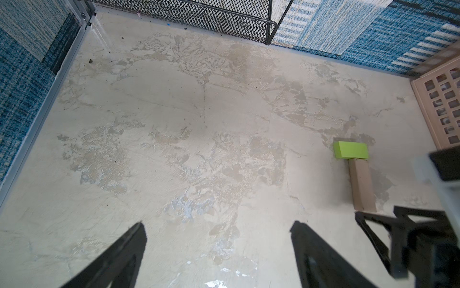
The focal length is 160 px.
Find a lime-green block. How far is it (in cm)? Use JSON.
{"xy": [347, 150], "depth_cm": 31.3}
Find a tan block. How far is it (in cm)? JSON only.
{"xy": [360, 172], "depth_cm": 30.6}
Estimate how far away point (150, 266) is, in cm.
22.7
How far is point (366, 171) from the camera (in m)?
0.309
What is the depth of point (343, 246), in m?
0.274
